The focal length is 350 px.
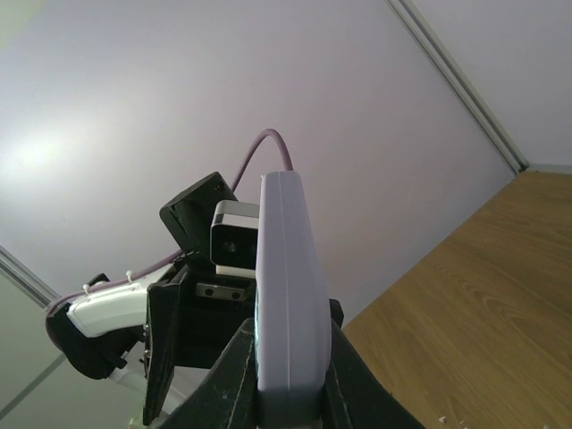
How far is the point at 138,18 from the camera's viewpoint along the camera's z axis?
28.16 inches

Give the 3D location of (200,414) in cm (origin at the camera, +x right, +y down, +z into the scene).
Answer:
(-1.3, 3.0, 5.2)

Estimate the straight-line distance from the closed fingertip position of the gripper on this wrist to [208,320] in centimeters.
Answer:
18.0

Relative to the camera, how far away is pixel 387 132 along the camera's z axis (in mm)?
793

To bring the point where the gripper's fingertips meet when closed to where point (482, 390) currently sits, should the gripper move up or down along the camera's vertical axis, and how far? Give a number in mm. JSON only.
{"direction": "down", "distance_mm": 198}

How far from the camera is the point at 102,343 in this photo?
1.579 feet

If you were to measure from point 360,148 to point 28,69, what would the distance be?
2.383 ft

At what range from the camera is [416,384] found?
0.54 meters

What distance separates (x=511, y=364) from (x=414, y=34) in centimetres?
65.9

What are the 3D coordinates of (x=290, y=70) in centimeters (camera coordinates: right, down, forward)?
(0.6, -31.5, 75.5)

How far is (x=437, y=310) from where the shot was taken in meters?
0.63

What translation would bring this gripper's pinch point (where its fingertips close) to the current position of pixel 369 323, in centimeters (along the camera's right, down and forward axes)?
(17.6, 19.8, 65.6)

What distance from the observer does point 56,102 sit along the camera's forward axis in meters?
0.74

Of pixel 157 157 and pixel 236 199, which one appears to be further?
pixel 157 157

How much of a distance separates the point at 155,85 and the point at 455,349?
29.76 inches

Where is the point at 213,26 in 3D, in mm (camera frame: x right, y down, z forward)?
(-156, -397, 728)

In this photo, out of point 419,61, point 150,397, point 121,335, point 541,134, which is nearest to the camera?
point 150,397

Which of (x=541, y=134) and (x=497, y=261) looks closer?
(x=497, y=261)

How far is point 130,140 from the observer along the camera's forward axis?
2.493ft

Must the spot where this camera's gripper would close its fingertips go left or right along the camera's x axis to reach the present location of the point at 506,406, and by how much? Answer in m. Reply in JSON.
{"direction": "right", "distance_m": 0.265}

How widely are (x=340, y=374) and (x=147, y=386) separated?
156 mm

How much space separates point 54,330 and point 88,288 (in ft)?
0.21

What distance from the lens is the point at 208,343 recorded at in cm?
26.0

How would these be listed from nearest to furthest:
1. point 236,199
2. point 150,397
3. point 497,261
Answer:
1. point 150,397
2. point 236,199
3. point 497,261

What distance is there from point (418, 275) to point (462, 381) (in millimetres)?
291

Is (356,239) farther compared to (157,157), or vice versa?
(356,239)

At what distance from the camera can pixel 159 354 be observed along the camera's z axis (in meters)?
0.20
